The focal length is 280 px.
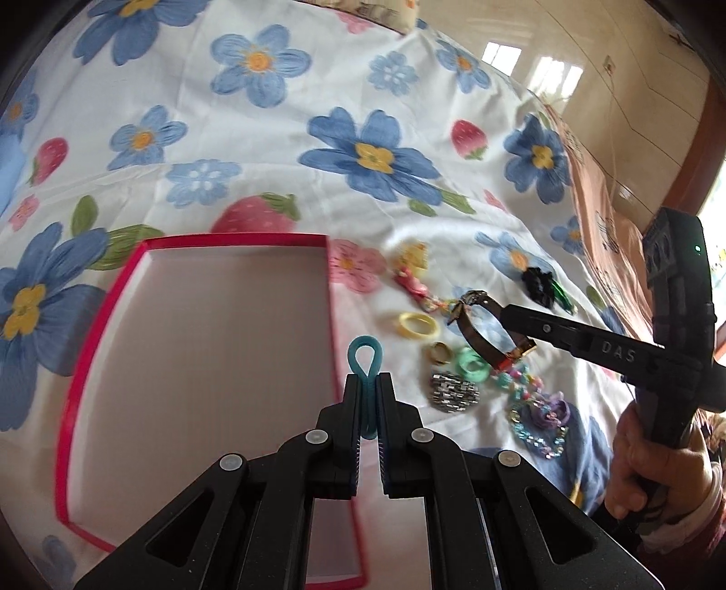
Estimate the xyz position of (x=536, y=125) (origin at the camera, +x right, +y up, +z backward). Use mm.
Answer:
(493, 543, -576)

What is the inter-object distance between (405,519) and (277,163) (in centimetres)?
47.3

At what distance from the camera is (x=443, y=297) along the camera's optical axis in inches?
11.91

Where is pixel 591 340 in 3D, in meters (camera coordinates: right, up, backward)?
(0.120, -0.016, -0.114)

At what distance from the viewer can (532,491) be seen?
0.050m

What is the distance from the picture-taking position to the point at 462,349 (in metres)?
0.247

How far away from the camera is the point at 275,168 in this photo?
1.212ft

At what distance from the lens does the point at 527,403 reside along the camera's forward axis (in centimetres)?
22.6

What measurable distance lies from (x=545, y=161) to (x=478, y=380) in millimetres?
734

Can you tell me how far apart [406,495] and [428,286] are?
0.855ft

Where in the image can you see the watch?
[472,331]

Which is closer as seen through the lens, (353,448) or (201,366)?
(353,448)

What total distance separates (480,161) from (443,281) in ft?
1.603

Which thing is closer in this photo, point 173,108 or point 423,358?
point 423,358

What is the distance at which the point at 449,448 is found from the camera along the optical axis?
7.0 cm

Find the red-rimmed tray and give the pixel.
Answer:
(325, 320)

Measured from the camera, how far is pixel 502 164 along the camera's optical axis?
61.7cm

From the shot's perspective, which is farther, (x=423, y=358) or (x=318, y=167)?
(x=318, y=167)

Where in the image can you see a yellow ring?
(416, 325)

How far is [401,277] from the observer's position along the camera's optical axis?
0.299 meters
